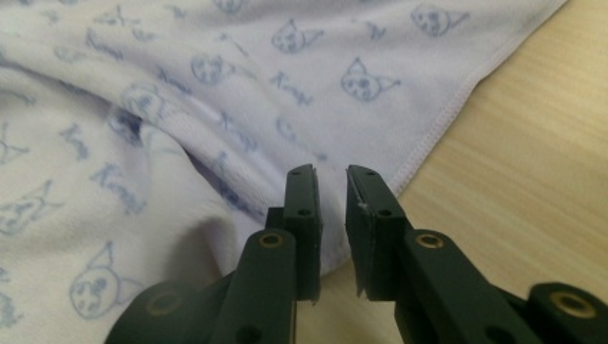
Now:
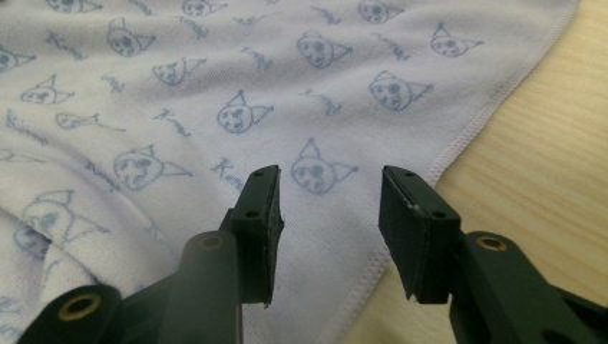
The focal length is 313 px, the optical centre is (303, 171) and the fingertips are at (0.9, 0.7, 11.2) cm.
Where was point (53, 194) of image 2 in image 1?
[143, 83]
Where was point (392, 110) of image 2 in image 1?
[431, 35]
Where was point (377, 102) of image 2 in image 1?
[418, 28]
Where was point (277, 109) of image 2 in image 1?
[326, 33]
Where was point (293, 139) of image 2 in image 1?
[341, 58]
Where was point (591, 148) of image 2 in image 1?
out of view
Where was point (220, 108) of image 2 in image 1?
[273, 33]
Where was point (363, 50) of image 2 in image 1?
out of view
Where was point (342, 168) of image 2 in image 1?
[386, 81]
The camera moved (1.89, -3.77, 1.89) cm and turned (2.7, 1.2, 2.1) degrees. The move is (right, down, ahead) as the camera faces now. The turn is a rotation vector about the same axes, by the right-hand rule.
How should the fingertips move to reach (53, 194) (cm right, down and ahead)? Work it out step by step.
Match in image 1: (143, 83)
Lens distortion: small
With the camera's turn undone = (143, 83) rotated by (-2.7, -1.2, -2.1) degrees = (134, 104)
Shift in y = 104 - 194 = -90 px
Pixels from centre = 104 - 171 = -67 px
Depth = (focal length * move down - pixels from centre * move ahead) / shift = (313 * (-3.77) - (-67) * 1.89) / (-90) = (-1180.01 - (-126.63)) / (-90) = -1053.38 / (-90) = 11.7 cm
Right of the camera = (x - centre x) * depth / focal length = (53 - 303) * 11.7 / 313 = -9.3 cm
Down from the camera = (y - centre y) * depth / focal length = (194 - 171) * 11.7 / 313 = 0.9 cm
From the fingertips = (right, down, depth) - fingertips = (-9.3, 0.9, 11.7) - (0.9, 0.7, 11.2) = (-10.2, 0.2, 0.5) cm
Would the fingertips close on that exact spot? no
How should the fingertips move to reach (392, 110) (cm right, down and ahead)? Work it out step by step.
Match in image 1: (431, 35)
Lens distortion: small
With the camera's turn undone = (431, 35) rotated by (-2.7, -1.2, -2.1) degrees = (416, 49)
Shift in y = 49 - 110 = -61 px
Pixels from centre = 49 - 171 = -122 px
Depth = (focal length * move down - pixels from centre * move ahead) / shift = (313 * (-3.77) - (-122) * 1.89) / (-61) = (-1180.01 - (-230.58)) / (-61) = -949.43 / (-61) = 15.6 cm
Right of the camera = (x - centre x) * depth / focal length = (392 - 303) * 15.6 / 313 = 4.4 cm
Down from the camera = (y - centre y) * depth / focal length = (110 - 171) * 15.6 / 313 = -3.0 cm
From the fingertips = (right, down, depth) - fingertips = (4.4, -3.0, 15.6) - (0.9, 0.7, 11.2) = (3.5, -3.7, 4.4) cm
Would the fingertips close on that exact spot? no
